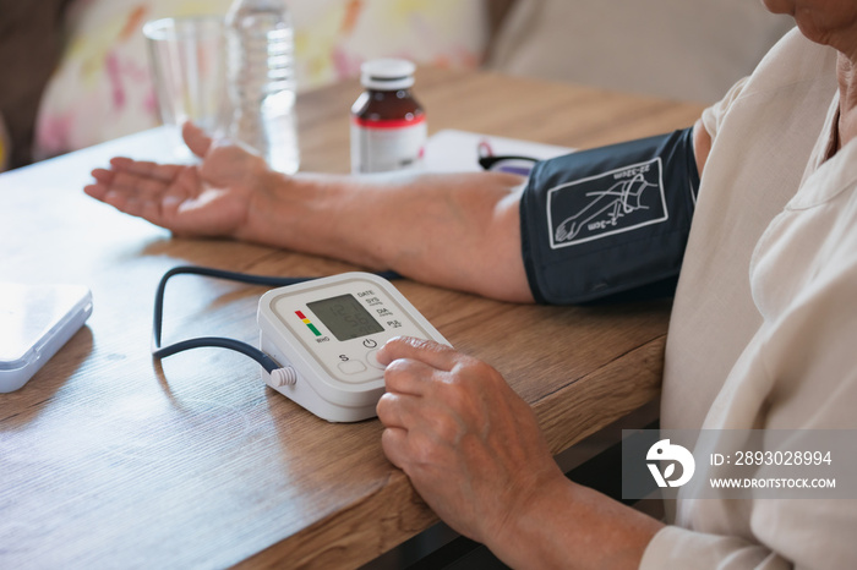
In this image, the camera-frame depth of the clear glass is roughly 51.4 in.
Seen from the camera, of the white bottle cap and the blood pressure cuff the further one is the white bottle cap.
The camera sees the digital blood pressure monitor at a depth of 36.7 in.
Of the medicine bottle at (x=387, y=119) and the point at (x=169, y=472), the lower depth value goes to the point at (x=169, y=472).
